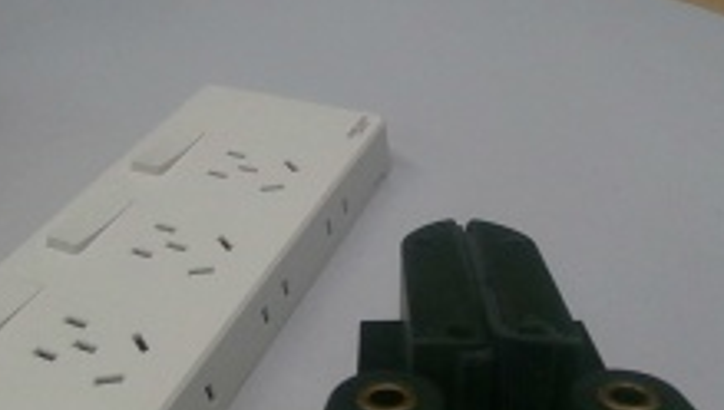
### Checking: how far is the spot at pixel (676, 163) from my camera right now?
Approx. 29.3 cm.

### Checking: how far is the power strip at (80, 319) from my camera right now?
Approx. 21.3 cm.

### Checking: how far is the spot at pixel (362, 395) from my camera right now?
Approx. 7.3 cm.

### Checking: how far is the spot at pixel (289, 398) from my camera right now?
Approx. 21.7 cm.

### Checking: how far is the spot at pixel (520, 391) from my camera right now?
Approx. 7.7 cm.

### Checking: how far is the spot at pixel (51, 395) from my camera right now?
Approx. 19.2 cm.

